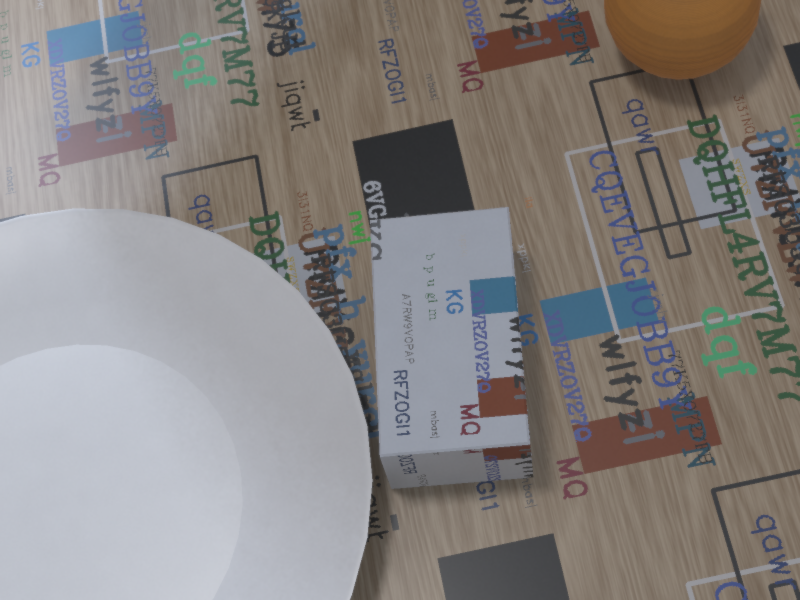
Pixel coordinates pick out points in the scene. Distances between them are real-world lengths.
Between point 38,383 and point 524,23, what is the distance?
27.0 cm

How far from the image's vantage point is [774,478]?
1.886 feet

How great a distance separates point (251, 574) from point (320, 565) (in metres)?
0.031

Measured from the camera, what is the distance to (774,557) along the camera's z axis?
22.10 inches

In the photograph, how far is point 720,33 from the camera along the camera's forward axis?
61.6 cm

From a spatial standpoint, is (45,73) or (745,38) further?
(45,73)

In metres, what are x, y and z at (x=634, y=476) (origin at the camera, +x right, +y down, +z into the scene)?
(0.091, 0.069, 0.582)

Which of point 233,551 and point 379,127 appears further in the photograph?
point 379,127

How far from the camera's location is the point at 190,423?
60.9 centimetres

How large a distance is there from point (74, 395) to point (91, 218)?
7.6 cm

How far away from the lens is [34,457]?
610mm

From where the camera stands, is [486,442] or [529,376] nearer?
[486,442]

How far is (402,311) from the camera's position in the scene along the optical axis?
0.582 m

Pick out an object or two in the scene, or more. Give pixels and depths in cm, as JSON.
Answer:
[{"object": "box", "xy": [448, 350], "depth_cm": 57.3}]

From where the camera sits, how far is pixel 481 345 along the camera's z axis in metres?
0.572

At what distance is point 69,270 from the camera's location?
635 mm

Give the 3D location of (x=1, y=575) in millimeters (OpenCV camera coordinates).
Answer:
(-157, 109, 589)

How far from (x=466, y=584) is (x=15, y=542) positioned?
0.181m
